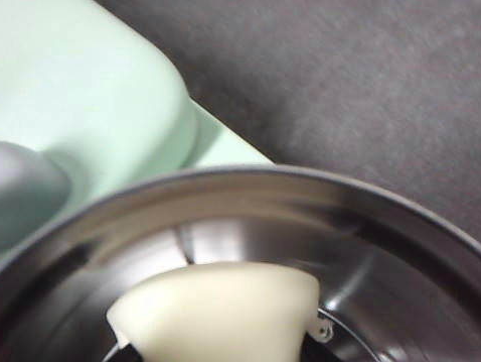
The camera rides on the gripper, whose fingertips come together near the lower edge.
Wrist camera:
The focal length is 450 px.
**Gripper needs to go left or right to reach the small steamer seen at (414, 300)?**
Should be right.

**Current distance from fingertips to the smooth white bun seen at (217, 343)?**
Close to 2.6 cm.

